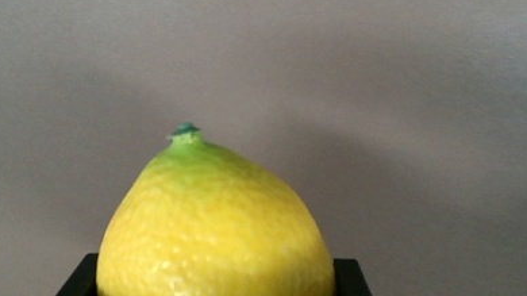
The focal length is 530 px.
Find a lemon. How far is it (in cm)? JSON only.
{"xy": [215, 266], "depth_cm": 12.0}
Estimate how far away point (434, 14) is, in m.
0.227
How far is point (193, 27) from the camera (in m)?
0.234
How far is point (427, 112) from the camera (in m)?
0.234
